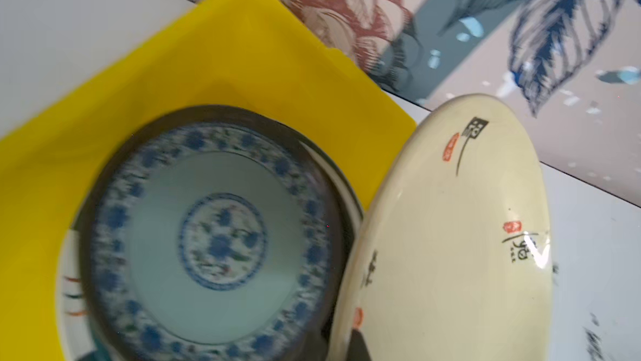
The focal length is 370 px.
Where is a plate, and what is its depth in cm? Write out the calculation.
Pixel: (212, 257)
Edges: (80, 260), (341, 243)
Apparent size = √((341 - 80)² + (260 - 243)²) = 262 px
Actual size ≈ 14.7 cm
Distance from the camera = focal length × actual size / apparent size = 370 × 14.7 / 262 = 20.8 cm
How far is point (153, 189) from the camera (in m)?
0.207
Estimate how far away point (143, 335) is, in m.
0.180
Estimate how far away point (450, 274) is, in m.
0.150
